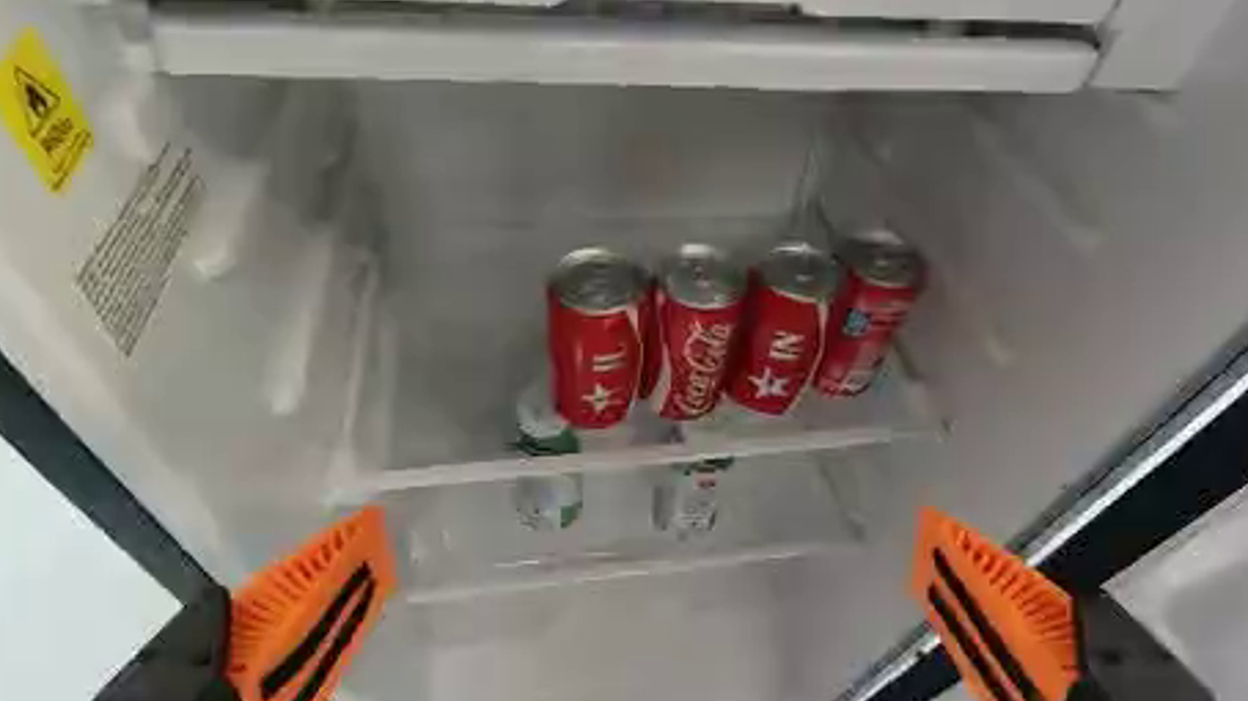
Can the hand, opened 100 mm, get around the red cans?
yes
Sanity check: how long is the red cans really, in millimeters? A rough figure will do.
approx. 107 mm
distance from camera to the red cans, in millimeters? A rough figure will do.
approx. 368 mm
